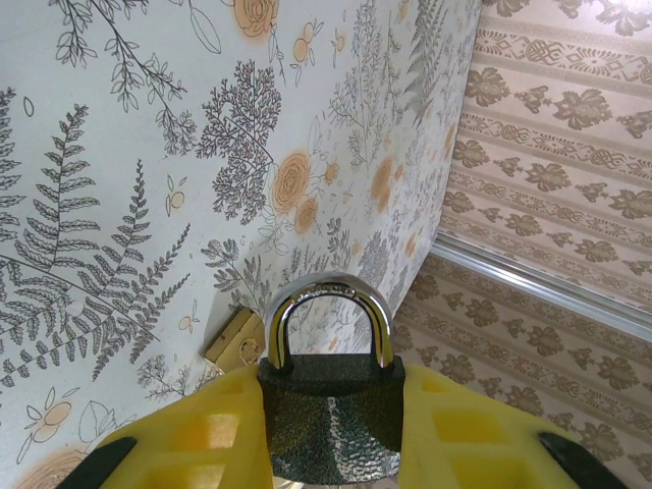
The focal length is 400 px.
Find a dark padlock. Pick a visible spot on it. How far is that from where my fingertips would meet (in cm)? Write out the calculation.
Where the fingertips would meet: at (337, 390), depth ≈ 9.4 cm
Dark padlock: at (333, 406), depth ≈ 8.2 cm
Forward = object depth − fingertip depth = 8.2 − 9.4 = -1.2 cm
Right of the fingertips ≈ -0.1 cm
Down from the fingertips ≈ -0.1 cm
Total distance = √(forward² + right² + down²) = √((-1.2)² + (-0.1)² + (-0.1)²) = 1.2 cm
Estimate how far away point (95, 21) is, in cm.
11.6
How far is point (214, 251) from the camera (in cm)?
21.0
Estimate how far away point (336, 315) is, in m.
0.457
